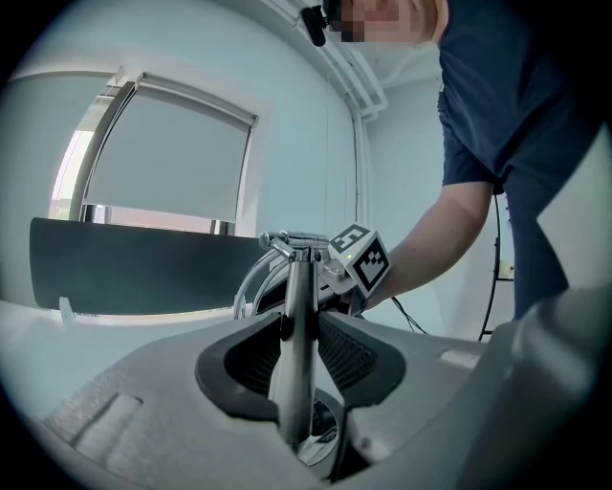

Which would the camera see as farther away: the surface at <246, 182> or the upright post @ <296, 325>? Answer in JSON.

{"value": "surface at <246, 182>"}

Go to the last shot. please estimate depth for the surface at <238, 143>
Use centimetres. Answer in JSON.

{"value_cm": 68.5}

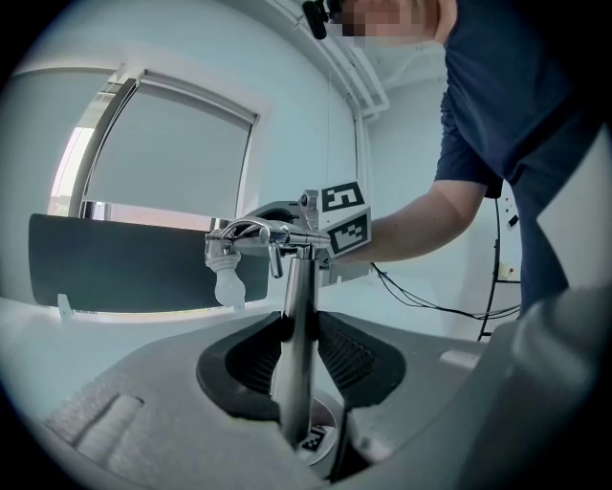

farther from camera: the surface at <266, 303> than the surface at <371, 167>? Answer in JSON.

{"value": false}

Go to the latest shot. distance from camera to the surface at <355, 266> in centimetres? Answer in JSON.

{"value_cm": 108.6}

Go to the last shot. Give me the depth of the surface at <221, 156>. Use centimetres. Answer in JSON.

{"value_cm": 61.9}

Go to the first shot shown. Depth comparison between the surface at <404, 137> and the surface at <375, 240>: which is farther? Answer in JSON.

{"value": "surface at <404, 137>"}

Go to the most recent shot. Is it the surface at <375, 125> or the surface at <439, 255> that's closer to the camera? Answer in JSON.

{"value": "surface at <439, 255>"}

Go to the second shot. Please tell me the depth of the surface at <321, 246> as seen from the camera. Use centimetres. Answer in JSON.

{"value_cm": 10.6}

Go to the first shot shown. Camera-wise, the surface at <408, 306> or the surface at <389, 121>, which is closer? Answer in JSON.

{"value": "surface at <408, 306>"}

